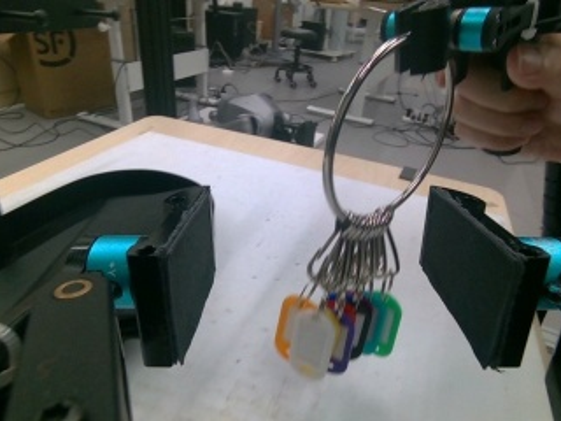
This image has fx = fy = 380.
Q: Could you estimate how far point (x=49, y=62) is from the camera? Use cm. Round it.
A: around 210 centimetres
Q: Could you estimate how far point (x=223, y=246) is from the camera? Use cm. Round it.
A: around 35 centimetres
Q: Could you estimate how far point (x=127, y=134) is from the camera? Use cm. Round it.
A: around 60 centimetres
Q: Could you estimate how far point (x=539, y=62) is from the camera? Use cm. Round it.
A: around 17 centimetres
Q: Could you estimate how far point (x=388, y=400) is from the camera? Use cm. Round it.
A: around 23 centimetres
